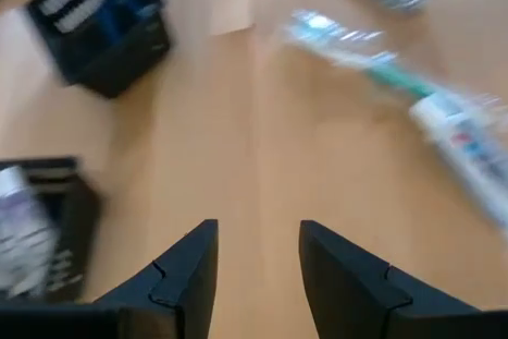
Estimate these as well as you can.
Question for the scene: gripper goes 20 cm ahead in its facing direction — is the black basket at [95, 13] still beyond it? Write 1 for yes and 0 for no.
1
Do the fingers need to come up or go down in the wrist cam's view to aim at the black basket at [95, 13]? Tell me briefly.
Up, in the camera frame.
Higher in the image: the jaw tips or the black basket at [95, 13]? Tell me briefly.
The black basket at [95, 13] is higher in the image.
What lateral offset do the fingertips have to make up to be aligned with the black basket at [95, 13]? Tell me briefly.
My estimate is 15.6 cm to the left.
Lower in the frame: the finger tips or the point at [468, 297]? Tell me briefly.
The point at [468, 297] is lower in the frame.
